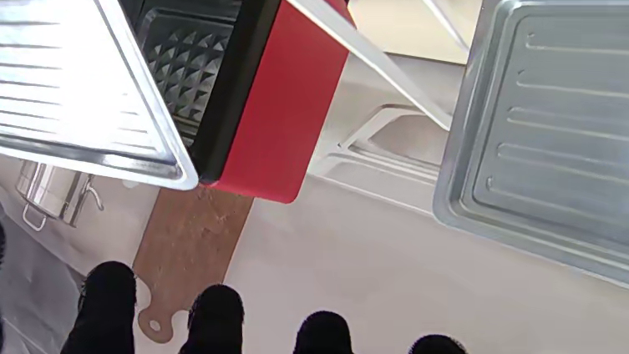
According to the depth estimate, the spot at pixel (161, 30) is 0.494 m from the camera.
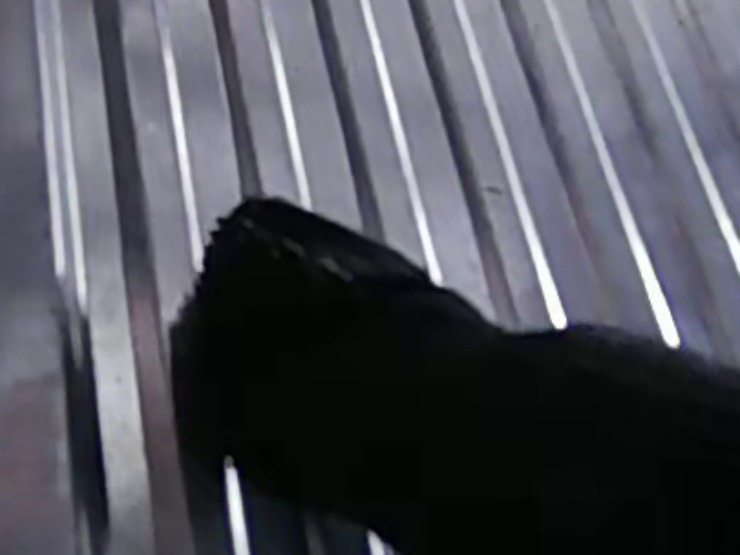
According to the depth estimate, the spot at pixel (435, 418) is 0.079 m from the camera.
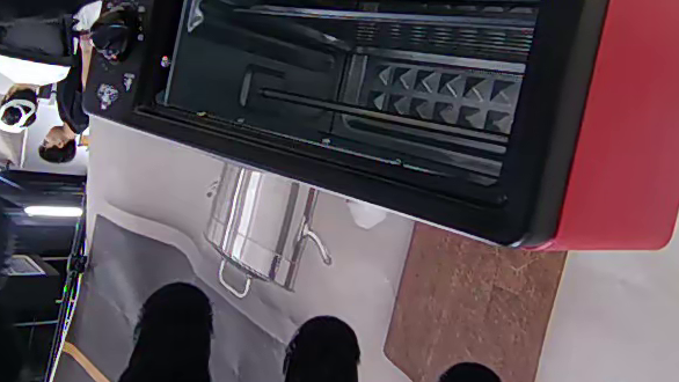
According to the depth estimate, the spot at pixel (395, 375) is 0.626 m from the camera.
